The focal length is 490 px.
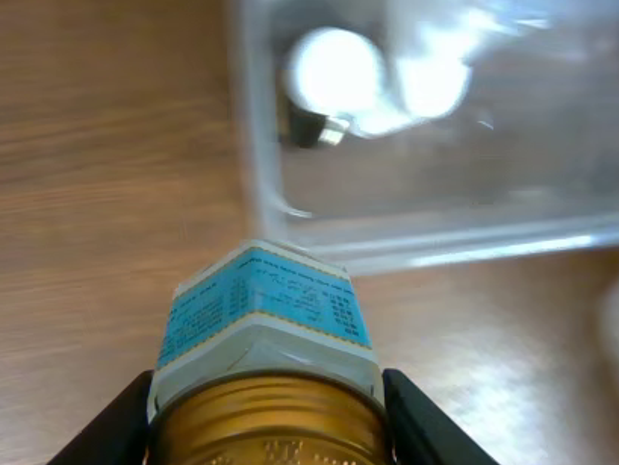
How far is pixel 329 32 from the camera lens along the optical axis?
179 mm

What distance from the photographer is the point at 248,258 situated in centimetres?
9.7

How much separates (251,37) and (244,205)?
9.9 cm

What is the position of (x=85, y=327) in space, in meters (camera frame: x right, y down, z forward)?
(-0.132, 0.056, 0.282)

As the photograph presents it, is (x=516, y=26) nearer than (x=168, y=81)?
No

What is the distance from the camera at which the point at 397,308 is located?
32.4cm

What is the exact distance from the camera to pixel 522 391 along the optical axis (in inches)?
13.85

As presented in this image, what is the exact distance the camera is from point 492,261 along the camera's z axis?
335mm

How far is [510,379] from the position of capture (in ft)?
1.14

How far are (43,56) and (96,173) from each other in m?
0.07

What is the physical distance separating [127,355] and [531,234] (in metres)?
0.27

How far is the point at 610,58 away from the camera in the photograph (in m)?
0.34

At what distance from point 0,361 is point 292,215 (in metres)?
0.19

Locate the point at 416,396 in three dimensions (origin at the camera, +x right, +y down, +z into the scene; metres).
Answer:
(0.017, 0.027, 0.082)

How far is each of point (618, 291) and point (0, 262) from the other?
0.40m

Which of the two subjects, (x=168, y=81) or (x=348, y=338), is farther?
(x=168, y=81)

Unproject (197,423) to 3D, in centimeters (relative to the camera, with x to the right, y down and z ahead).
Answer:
(-1.7, 2.8, 7.2)

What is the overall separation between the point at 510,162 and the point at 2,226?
31.4 cm

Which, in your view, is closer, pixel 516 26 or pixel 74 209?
pixel 74 209

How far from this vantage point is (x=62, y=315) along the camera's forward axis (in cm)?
27.8

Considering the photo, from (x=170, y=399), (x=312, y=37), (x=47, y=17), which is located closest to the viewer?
(x=170, y=399)

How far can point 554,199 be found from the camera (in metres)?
0.34

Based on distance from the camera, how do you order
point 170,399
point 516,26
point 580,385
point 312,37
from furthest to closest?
point 580,385 > point 516,26 > point 312,37 > point 170,399
